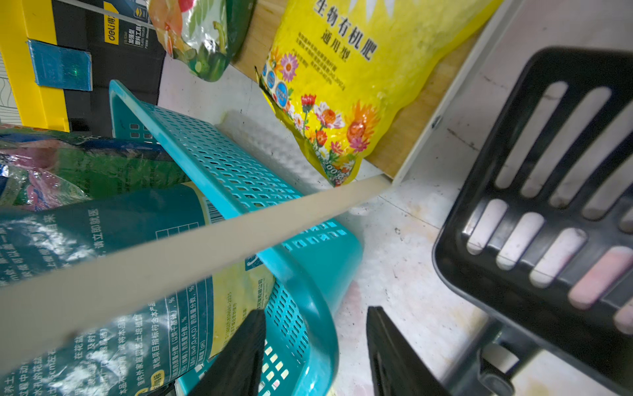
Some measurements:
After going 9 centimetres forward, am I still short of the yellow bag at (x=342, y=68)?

no

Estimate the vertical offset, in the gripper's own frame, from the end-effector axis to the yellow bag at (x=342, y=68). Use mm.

The TCP, moving up or down in gripper coordinates to center on the yellow bag at (x=342, y=68), needs to go 91 millimetres up.

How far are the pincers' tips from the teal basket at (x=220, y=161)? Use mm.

It's 153 millimetres.

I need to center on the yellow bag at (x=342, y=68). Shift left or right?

I'd say right.

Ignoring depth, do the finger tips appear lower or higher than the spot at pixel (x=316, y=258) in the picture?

In the picture, the finger tips appear lower than the spot at pixel (x=316, y=258).

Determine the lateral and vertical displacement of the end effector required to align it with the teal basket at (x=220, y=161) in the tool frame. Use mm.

Move the gripper 85 millimetres left and 24 millimetres up.

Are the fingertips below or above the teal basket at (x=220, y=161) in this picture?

In the picture, the fingertips are below the teal basket at (x=220, y=161).

